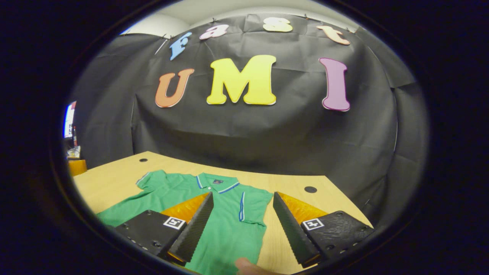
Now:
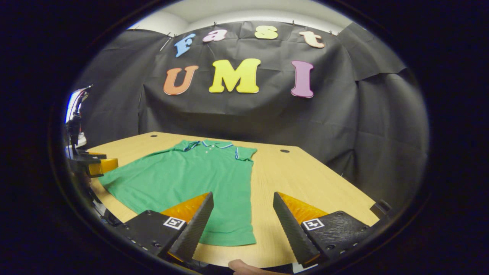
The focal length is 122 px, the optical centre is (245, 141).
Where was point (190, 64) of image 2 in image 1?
[185, 68]
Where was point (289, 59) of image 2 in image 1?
[313, 56]
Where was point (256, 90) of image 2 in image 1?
[272, 100]
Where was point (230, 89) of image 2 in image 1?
[234, 99]
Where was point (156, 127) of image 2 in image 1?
[152, 145]
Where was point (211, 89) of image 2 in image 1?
[209, 99]
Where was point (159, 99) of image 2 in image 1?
[150, 113]
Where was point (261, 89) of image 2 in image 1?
[279, 99]
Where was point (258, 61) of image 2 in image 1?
[272, 58]
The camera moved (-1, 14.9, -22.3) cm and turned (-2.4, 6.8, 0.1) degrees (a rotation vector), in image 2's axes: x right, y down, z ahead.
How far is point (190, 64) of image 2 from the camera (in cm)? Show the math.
In image 1: (185, 68)
Lens distortion: too large to triangulate
Depth ~ 74.4 cm
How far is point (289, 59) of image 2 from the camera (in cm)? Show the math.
In image 1: (313, 56)
Lens distortion: too large to triangulate
Depth ~ 64.7 cm
